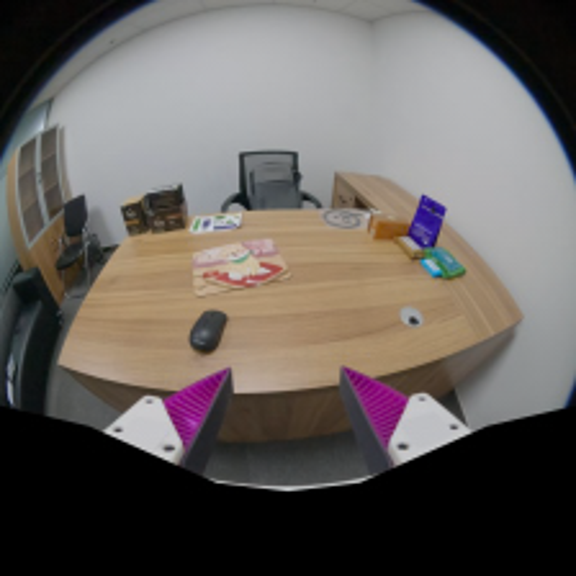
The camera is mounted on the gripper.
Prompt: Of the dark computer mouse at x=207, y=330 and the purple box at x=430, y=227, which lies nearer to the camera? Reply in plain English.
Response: The nearer one is the dark computer mouse.

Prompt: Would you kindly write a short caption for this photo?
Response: A robot gripper faces an office desk with a few small items spread across it.

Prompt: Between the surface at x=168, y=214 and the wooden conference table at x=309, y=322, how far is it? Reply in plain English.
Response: They're about 65.1 centimetres apart.

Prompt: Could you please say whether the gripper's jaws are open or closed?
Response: Open, with nothing between them

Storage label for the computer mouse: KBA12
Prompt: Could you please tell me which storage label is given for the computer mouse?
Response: The storage label for the computer mouse is KBA12.

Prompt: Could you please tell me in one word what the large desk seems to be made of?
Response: Wood

